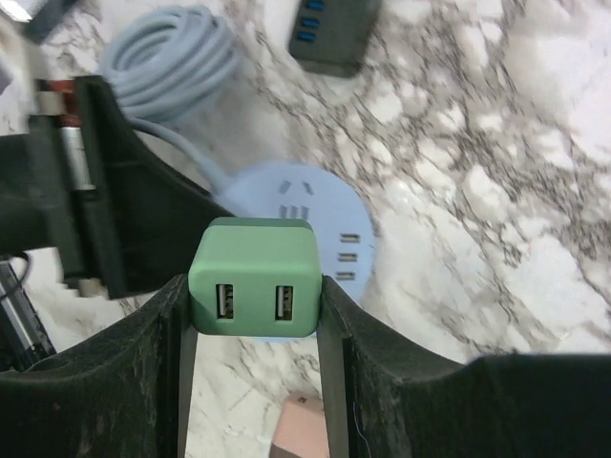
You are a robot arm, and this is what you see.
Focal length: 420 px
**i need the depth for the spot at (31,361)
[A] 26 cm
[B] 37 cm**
B

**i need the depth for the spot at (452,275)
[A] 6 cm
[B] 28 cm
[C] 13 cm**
B

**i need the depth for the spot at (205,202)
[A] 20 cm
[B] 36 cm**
A

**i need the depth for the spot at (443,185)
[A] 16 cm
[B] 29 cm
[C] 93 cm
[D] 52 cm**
B

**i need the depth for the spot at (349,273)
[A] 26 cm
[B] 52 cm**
A

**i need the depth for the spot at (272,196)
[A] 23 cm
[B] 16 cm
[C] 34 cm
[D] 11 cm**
A

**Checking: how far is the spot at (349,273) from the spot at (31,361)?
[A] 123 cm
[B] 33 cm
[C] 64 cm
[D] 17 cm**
B

